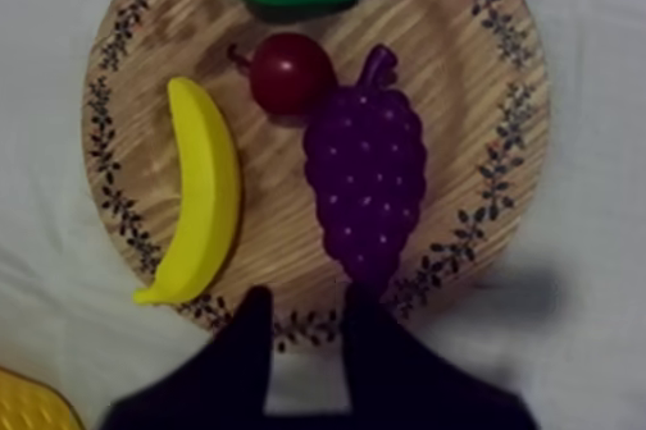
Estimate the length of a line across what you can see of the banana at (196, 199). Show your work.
Actual span ≈ 13.3 cm
Opposite edges: (180, 302), (212, 99)
Span in pixels = √((212 − 180)² + (302 − 99)²) = 206 px
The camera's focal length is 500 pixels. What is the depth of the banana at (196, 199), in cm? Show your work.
Distance from the camera = focal length × actual span / span in pixels = 500 × 13.3 / 206 = 32.3 cm
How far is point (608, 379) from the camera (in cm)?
25.7
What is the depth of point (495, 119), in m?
0.269
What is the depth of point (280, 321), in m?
0.315
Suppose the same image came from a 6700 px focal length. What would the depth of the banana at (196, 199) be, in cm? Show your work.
Distance from the camera = focal length × actual span / span in pixels = 6700 × 13.3 / 206 = 432.6 cm
